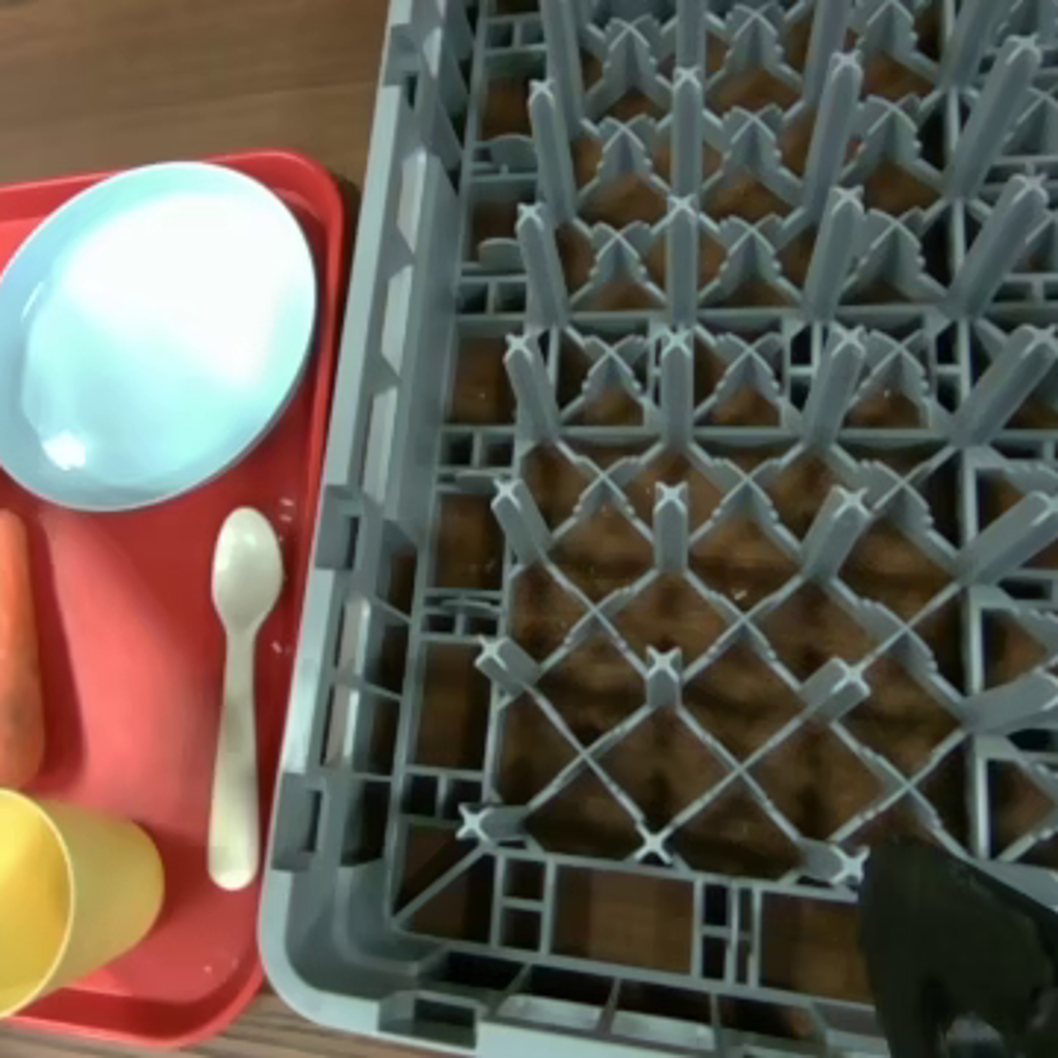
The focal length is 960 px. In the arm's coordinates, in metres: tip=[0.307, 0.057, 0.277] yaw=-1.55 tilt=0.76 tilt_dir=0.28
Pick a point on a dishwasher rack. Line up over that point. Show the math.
Dishwasher rack: pixel (856, 442)
Where the gripper would land: (587, 839)
Offset right in the image ≈ 0.110 m
Offset up in the image ≈ 0.146 m
Image right, in the arm's axes = (cos(yaw), sin(yaw)) = (cos(-1.55), sin(-1.55)) = (0.021, -1.000)
Image up, in the arm's axes = (-sin(yaw), cos(yaw)) = (1.000, 0.021)
Move = offset right × image right + offset up × image up = 0.110 × (0.021, -1.000) + 0.146 × (1.000, 0.021) = (0.148, -0.107) m
Target = tip + move = (0.307, 0.057) + (0.148, -0.107) = (0.455, -0.050) m
Distance to move = √(0.148² + (-0.107)²) = 0.183 m
Lined up to begin with (within 0.02 m)? 0.183 ≥ 0.02, so no
